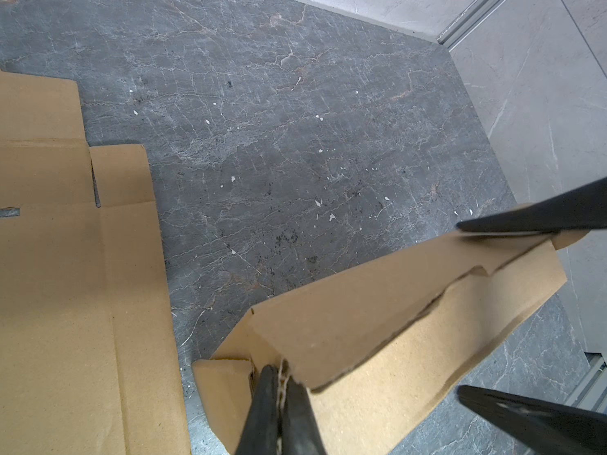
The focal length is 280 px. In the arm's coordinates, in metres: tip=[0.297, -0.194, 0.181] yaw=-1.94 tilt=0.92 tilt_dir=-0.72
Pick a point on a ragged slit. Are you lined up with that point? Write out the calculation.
Ragged slit: at (12, 211)
Spot straight below the gripper: (278, 385)
Offset right in the image ≈ -0.151 m
Offset up in the image ≈ 0.104 m
Image right, in the arm's axes = (cos(yaw), sin(yaw)) = (cos(-1.94), sin(-1.94)) = (-0.361, -0.933)
Image up, in the arm's axes = (-sin(yaw), cos(yaw)) = (0.933, -0.361)
Move = offset right × image right + offset up × image up = -0.151 × (-0.361, -0.933) + 0.104 × (0.933, -0.361) = (0.152, 0.103) m
Goal = tip + move = (0.297, -0.194) + (0.152, 0.103) = (0.449, -0.091) m
Length of the move = √(0.152² + 0.103²) = 0.184 m
Lined up (within 0.02 m)? 0.184 ≥ 0.02, so no
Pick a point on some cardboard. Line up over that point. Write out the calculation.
Cardboard: at (34, 374)
Spot straight below the gripper: (278, 385)
Offset right in the image ≈ -0.110 m
Offset up in the image ≈ -0.005 m, ignoring height (the point only appears above the landing spot because of the viewpoint)
Image right, in the arm's axes = (cos(yaw), sin(yaw)) = (cos(-1.94), sin(-1.94)) = (-0.361, -0.933)
Image up, in the arm's axes = (-sin(yaw), cos(yaw)) = (0.933, -0.361)
Move = offset right × image right + offset up × image up = -0.110 × (-0.361, -0.933) + (-0.005) × (0.933, -0.361) = (0.035, 0.104) m
Goal = tip + move = (0.297, -0.194) + (0.035, 0.104) = (0.332, -0.090) m
Length of the move = √(0.035² + 0.104²) = 0.110 m
Lined up before moving (within 0.02 m)? 0.110 ≥ 0.02, so no
